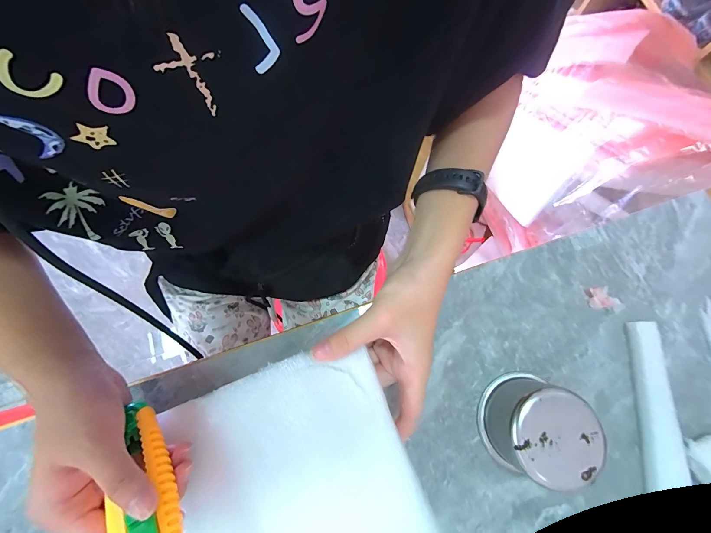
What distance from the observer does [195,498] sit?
0.209 meters

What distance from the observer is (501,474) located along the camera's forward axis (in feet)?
0.825

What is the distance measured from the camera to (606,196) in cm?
62.3

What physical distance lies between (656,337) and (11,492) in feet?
1.814

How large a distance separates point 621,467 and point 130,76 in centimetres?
42.9

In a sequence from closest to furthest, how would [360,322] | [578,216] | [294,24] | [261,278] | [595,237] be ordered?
1. [294,24]
2. [360,322]
3. [595,237]
4. [261,278]
5. [578,216]

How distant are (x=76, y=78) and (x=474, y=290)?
299 mm

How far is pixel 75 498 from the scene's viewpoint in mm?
179

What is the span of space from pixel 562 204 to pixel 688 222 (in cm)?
33.1

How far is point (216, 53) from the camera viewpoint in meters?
0.140

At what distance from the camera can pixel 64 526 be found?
17.2 centimetres

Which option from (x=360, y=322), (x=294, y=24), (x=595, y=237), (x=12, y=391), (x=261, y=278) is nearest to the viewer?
(x=294, y=24)

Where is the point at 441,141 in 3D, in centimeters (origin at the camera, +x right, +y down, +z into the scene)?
(7.8, -11.2, 27.2)

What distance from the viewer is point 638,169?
55.5cm

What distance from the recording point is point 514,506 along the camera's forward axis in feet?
0.805

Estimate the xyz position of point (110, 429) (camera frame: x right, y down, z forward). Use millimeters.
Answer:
(-154, 102, 191)

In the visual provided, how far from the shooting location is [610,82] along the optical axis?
62.4 centimetres

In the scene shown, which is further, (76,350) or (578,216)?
(578,216)

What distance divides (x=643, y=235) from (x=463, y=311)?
0.202 metres

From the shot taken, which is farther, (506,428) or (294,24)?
(506,428)

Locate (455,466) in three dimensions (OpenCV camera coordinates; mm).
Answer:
(83, 166, 251)

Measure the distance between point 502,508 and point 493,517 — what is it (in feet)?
0.033
